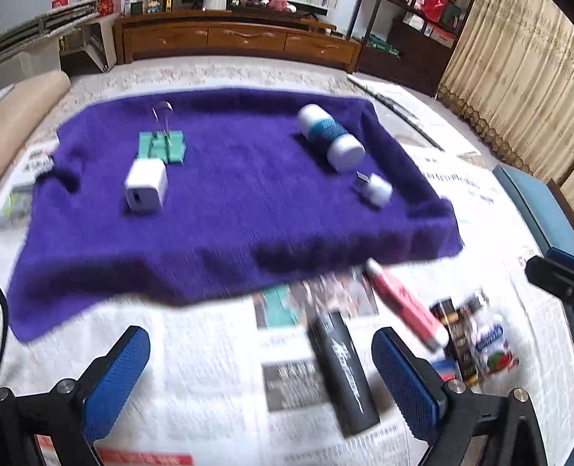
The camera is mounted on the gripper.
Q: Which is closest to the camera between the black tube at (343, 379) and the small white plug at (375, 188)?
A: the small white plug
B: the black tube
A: B
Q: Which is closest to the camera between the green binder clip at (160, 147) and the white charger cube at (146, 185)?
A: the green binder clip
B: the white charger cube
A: B
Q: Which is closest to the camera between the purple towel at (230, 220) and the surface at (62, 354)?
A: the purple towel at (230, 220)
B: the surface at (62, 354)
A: B
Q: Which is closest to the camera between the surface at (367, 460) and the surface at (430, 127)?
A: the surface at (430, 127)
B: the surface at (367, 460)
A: B
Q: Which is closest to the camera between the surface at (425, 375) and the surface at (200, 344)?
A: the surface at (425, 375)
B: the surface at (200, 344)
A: A
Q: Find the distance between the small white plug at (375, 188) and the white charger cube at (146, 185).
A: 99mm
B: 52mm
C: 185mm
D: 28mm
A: C
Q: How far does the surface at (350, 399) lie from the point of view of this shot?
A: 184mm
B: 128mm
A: B
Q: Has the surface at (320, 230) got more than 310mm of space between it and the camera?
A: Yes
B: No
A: B
